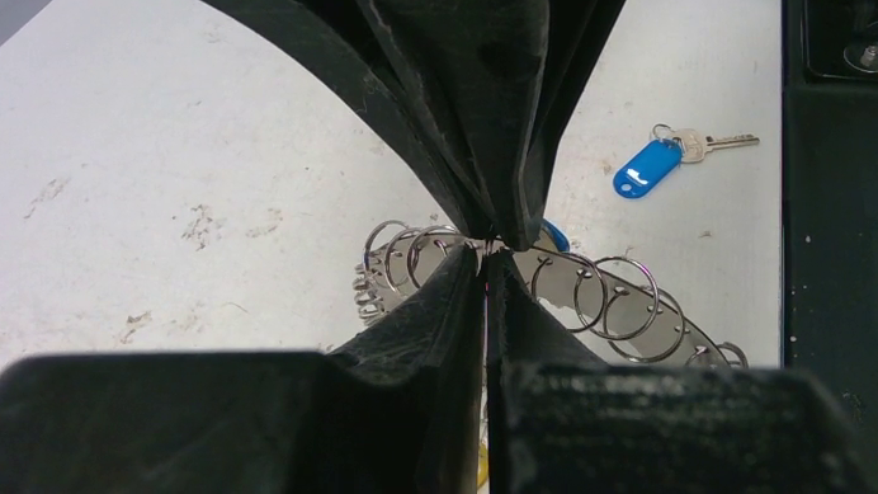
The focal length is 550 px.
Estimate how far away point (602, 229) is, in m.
0.312
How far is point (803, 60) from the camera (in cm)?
35.6
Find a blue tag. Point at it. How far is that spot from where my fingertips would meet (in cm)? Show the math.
Where the fingertips would meet: pixel (484, 258), depth: about 14.9 cm
Blue tag: pixel (657, 160), depth: about 32.7 cm
Ahead = object depth - fingertip depth = 32.7 - 14.9 = 17.8 cm
Right of the fingertips: about 9.7 cm
Down from the fingertips: about -3.8 cm
Distance = sqrt(ahead^2 + right^2 + down^2) = sqrt(17.8^2 + 9.7^2 + (-3.8)^2) = 20.6 cm
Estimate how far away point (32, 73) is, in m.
0.494
